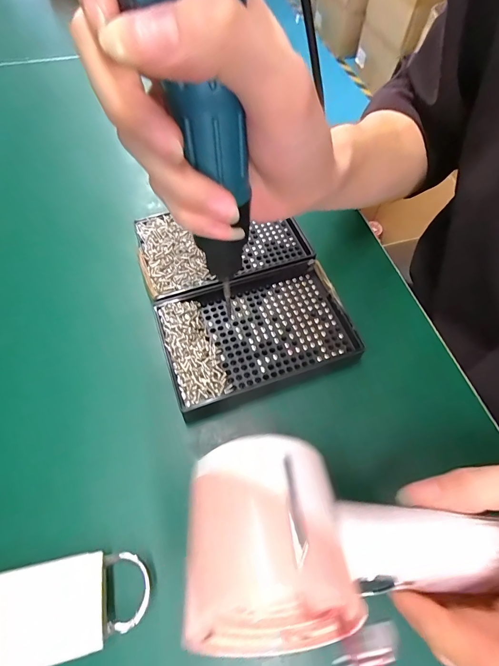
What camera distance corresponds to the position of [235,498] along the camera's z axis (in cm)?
13.1

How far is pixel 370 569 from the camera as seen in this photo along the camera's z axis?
5.34 inches

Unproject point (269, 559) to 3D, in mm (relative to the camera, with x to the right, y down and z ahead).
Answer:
(7, 74, 111)

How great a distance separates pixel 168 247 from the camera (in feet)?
0.904

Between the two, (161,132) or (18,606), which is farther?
(18,606)

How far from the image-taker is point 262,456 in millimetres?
141

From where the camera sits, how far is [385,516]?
0.477 ft

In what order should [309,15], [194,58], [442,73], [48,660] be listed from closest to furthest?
[194,58] → [48,660] → [309,15] → [442,73]

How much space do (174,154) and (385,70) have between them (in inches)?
94.33

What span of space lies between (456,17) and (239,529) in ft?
1.030

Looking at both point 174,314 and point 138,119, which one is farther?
point 174,314

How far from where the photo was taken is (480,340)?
0.263 meters

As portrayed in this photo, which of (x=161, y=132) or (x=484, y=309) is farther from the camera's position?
(x=484, y=309)

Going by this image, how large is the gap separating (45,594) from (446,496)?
205mm

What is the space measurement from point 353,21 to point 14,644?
2.917 metres

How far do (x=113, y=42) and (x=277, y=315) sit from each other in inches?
7.45

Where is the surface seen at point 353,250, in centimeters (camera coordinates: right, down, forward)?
(9.5, -7.6, 31.3)

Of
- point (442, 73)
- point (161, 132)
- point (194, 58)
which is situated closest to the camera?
point (194, 58)

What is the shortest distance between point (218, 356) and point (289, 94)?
0.540 ft

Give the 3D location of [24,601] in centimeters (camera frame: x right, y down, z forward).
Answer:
(-11.2, 13.4, 17.0)

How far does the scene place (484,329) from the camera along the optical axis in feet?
0.843

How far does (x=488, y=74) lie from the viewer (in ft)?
0.692

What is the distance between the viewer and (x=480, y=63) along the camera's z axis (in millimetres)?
216
